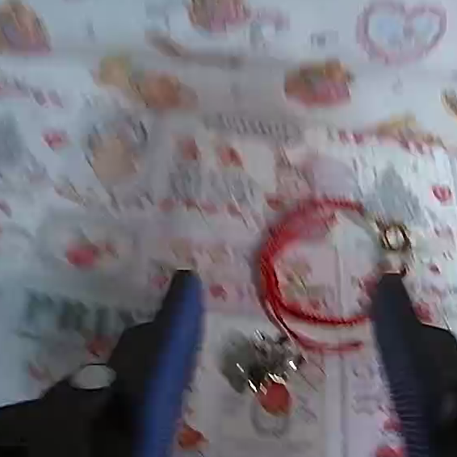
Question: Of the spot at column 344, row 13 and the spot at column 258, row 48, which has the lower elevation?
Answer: The spot at column 258, row 48

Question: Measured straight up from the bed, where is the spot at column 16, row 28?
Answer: Roughly 3.4 centimeters

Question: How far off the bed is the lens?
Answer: Roughly 16.2 centimeters

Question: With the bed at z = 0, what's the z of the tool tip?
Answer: Roughly 4.1 centimeters

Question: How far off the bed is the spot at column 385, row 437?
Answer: Roughly 0.0 centimeters

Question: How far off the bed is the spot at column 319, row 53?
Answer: Roughly 4.1 centimeters

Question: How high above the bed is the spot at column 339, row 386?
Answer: Roughly 0.0 centimeters

